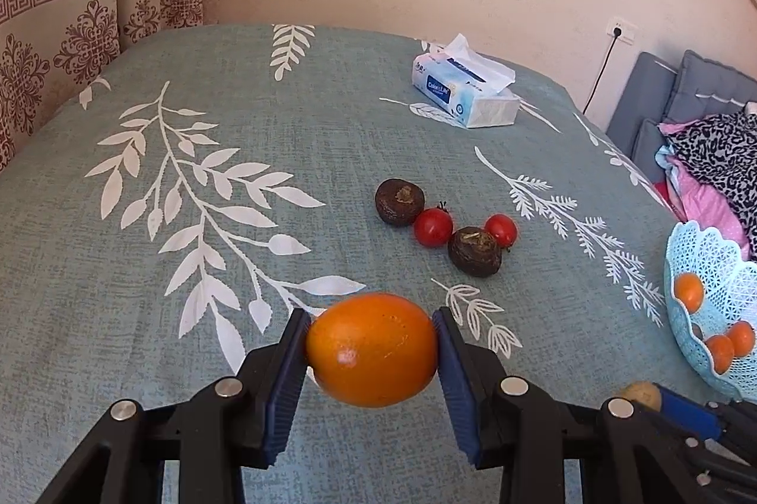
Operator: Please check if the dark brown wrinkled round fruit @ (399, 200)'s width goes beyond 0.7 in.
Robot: Yep.
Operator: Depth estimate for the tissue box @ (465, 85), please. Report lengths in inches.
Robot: 15.8 in.
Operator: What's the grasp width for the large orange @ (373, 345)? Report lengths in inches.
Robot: 1.5 in.
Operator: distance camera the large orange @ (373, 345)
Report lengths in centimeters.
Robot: 9.7 cm.
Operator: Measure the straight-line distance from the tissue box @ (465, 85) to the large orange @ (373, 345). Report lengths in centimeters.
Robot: 37.8 cm.
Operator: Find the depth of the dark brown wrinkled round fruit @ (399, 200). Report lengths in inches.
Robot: 10.7 in.
